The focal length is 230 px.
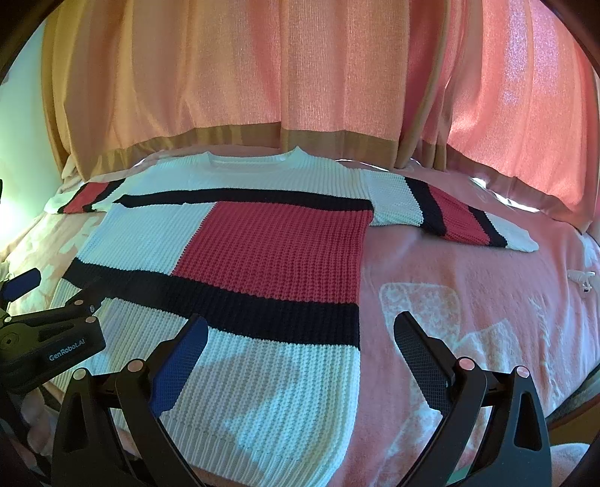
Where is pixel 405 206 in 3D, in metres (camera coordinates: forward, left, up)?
(0.346, -0.176, 0.074)

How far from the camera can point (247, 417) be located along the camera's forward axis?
0.482 ft

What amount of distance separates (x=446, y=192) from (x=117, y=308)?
605mm

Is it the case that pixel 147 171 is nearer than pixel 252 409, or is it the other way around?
pixel 252 409

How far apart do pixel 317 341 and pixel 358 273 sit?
0.092 meters

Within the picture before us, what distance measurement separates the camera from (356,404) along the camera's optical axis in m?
0.151

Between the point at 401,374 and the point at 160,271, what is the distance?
286 millimetres

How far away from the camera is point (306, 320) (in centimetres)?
21.4

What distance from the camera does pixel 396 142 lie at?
44.0cm

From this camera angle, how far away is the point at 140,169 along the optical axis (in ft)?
1.650

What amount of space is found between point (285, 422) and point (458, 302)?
0.769ft

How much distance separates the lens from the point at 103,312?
19.9 cm

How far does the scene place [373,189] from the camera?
15.16 inches

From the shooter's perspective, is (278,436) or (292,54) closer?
(278,436)

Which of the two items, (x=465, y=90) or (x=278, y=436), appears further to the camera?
(x=465, y=90)

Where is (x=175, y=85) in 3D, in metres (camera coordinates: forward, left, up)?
(0.392, 0.292, 0.398)

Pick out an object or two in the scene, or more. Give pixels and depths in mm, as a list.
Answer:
- pink blanket (468, 299): 233 mm

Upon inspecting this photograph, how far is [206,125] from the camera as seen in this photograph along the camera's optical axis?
49.2cm
